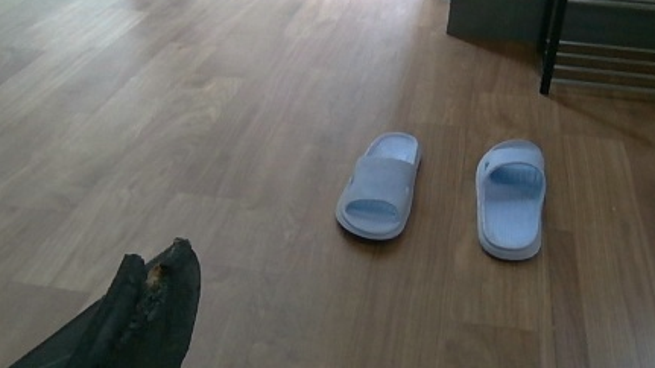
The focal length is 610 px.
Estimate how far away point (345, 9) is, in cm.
147.1
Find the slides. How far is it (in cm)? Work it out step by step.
Pixel: (382, 184)
Opposite edges: (351, 177), (412, 193)
Apparent size = √((412 − 351)² + (193 − 177)²) = 63 px
Real size ≈ 8.7 cm
Depth = focal length × real size ÷ apparent size = 610 × 8.7 ÷ 63 = 84.2 cm
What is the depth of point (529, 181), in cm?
85.5
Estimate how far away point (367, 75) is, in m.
1.188
